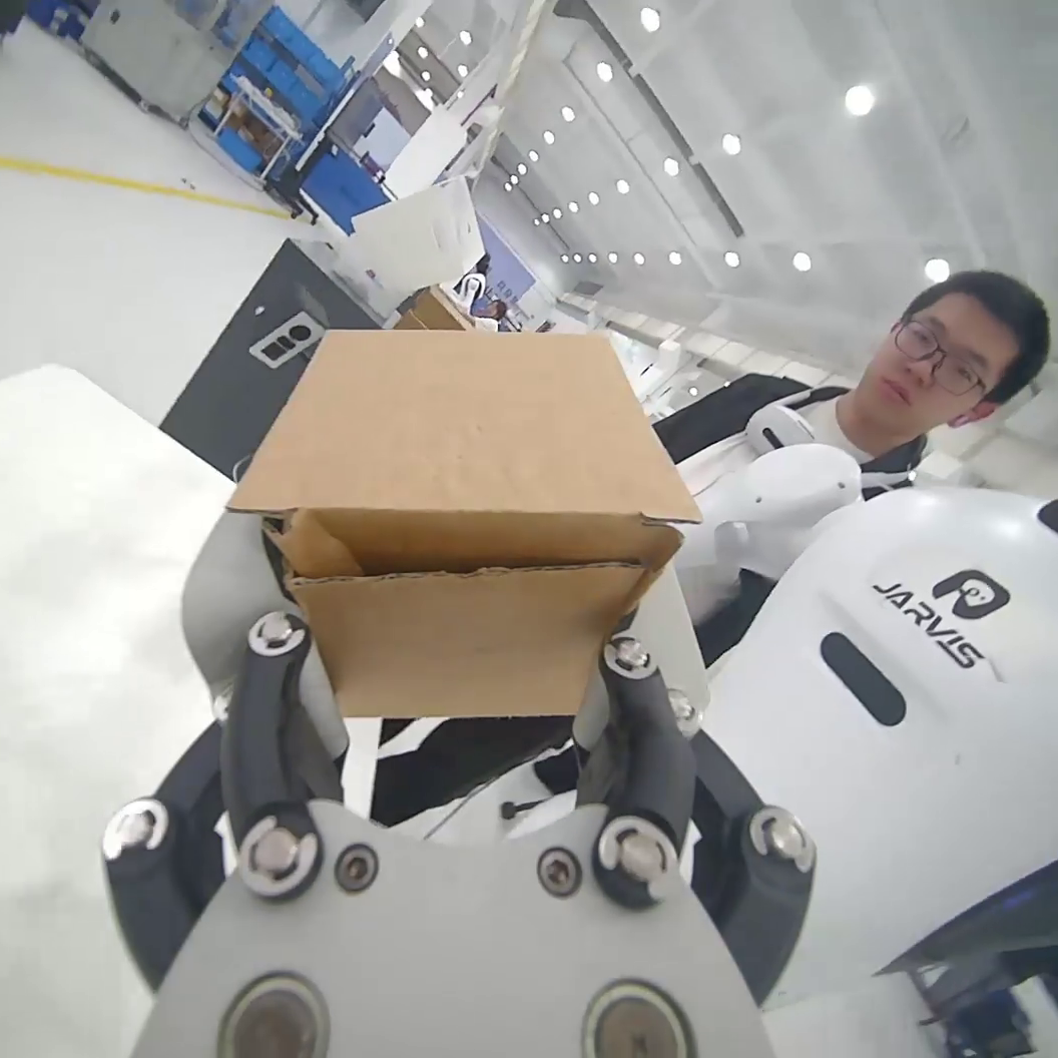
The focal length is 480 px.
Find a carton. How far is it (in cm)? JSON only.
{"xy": [465, 441], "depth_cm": 9.6}
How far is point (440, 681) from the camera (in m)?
0.118
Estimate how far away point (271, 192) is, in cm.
550.4
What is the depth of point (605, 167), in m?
6.482
